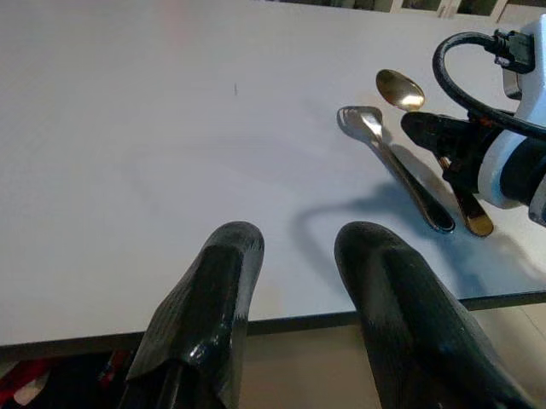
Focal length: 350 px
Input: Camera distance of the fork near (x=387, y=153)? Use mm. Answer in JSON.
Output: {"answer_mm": 305}
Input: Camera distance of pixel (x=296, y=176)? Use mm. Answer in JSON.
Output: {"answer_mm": 269}
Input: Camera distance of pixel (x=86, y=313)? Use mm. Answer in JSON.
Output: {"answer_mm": 169}
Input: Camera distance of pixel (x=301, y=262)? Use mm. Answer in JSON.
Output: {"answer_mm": 209}
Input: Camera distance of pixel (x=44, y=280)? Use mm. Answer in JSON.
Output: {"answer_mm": 179}
